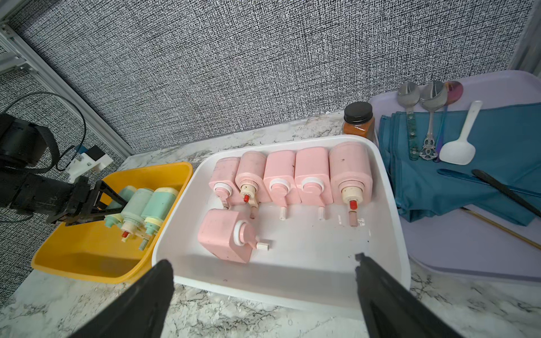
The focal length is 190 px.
Input: For the spice jar to be deleted by the crop, which half of the frame should be trimmed off, right or left?
Output: Right.
Input: Would pulling the spice jar to the right bring it closer to the centre of the photo?
Output: No.
